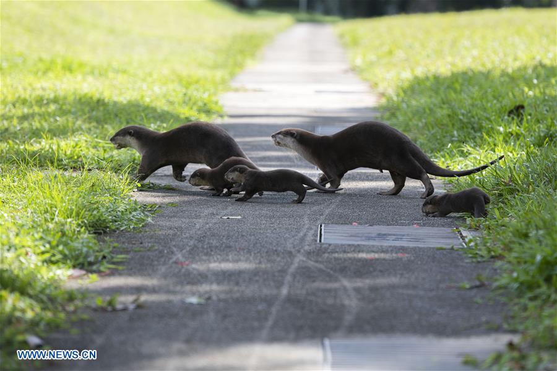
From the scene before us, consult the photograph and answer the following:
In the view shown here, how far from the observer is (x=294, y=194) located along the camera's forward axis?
55.9ft

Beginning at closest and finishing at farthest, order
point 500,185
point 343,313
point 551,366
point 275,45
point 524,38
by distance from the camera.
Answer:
point 551,366
point 343,313
point 500,185
point 524,38
point 275,45

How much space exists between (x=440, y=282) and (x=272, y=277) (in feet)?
3.62

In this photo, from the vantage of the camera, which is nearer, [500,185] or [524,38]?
[500,185]

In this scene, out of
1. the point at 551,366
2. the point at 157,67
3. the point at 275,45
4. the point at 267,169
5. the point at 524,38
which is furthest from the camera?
the point at 275,45

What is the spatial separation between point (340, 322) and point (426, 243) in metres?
3.54

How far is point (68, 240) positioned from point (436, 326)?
3.46 m

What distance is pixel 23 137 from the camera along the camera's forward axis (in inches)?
822

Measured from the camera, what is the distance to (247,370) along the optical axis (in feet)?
26.1

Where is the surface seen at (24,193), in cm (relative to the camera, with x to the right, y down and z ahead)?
(-219, 7, 1398)

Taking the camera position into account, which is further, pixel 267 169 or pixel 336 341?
pixel 267 169

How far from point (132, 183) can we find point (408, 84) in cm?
1868

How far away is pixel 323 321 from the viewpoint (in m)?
9.20

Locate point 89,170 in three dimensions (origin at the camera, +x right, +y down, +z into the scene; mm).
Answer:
(-2137, -164, 18312)

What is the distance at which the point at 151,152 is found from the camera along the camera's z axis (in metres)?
17.3

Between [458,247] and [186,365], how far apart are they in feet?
15.1

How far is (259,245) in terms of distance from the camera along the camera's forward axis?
12.3 m

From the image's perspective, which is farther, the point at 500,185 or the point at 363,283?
the point at 500,185

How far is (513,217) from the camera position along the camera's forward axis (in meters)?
13.0

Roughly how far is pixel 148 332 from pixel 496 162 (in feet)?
27.0

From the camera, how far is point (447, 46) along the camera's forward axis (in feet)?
167

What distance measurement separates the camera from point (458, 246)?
40.6 feet

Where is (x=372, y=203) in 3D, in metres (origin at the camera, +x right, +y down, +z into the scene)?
(0.92, 0.17, 15.88)
